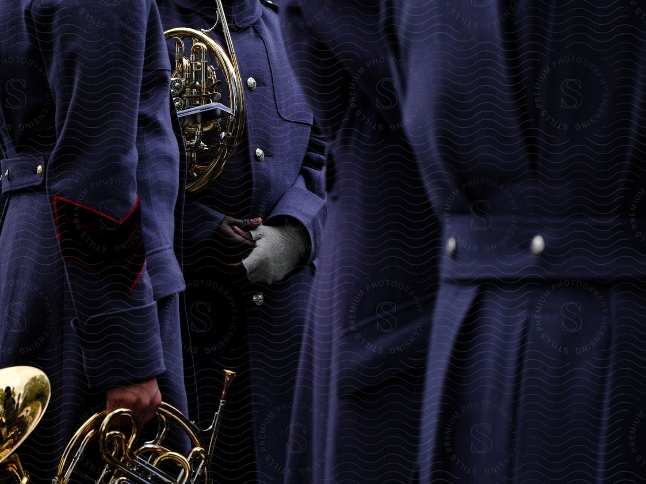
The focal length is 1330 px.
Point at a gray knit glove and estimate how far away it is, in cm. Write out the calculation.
Pixel: (275, 252)
Endpoints: (248, 276), (304, 228)
Apparent size = √((304 - 248)² + (276 - 228)²) = 74 px
True size ≈ 15.6 cm
Depth = focal length · true size / apparent size = 1330 · 15.6 / 74 = 280.4 cm
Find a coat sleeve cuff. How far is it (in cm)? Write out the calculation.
Pixel: (121, 348)
Endpoints: (84, 368), (158, 326)
Apparent size = √((158 - 84)² + (368 - 326)²) = 85 px
True size ≈ 14.4 cm
Depth = focal length · true size / apparent size = 1330 · 14.4 / 85 = 225.3 cm
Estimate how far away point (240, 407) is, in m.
2.837
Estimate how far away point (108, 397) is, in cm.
226.8
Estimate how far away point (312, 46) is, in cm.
230.1
